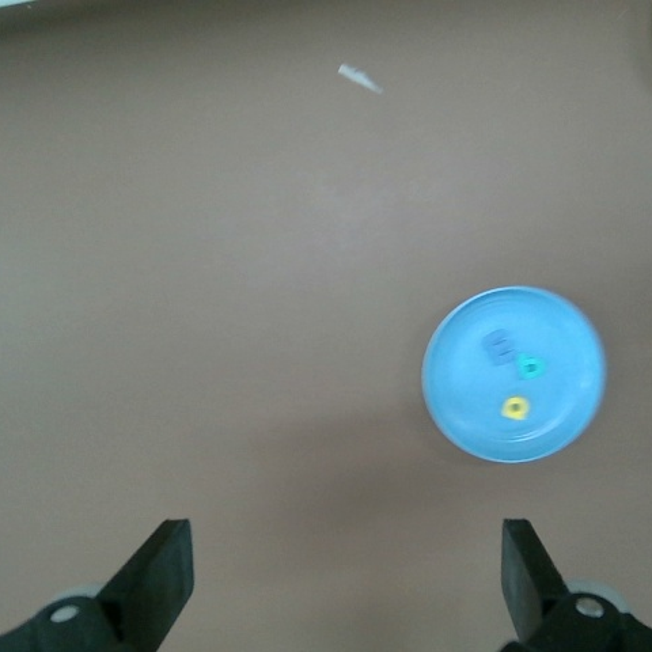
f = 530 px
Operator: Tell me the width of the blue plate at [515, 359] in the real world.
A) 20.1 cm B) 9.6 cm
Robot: A) 20.1 cm
